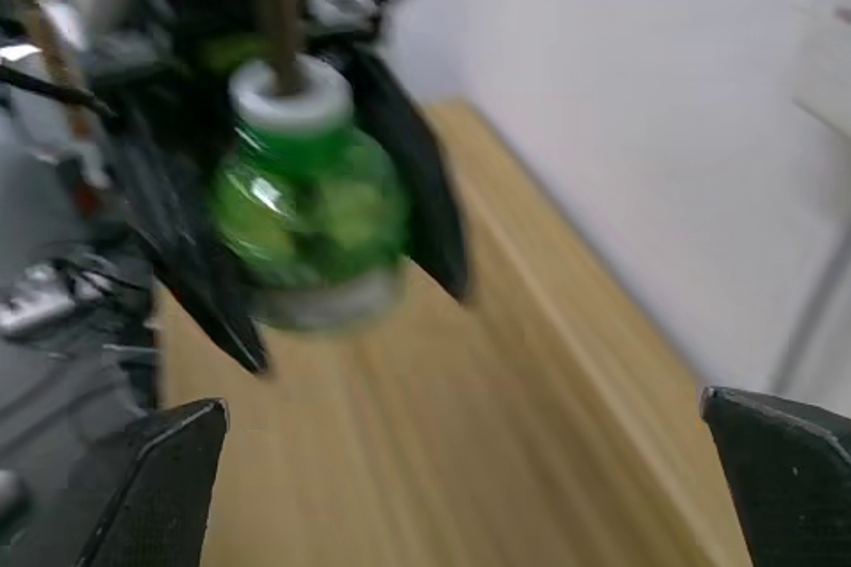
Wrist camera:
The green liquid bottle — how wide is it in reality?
4.1 centimetres
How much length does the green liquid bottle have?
6.2 centimetres
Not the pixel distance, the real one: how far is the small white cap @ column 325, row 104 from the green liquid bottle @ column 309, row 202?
2.0 centimetres
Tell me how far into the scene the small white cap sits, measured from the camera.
14.3 centimetres
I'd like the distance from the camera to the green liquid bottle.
15.0 centimetres
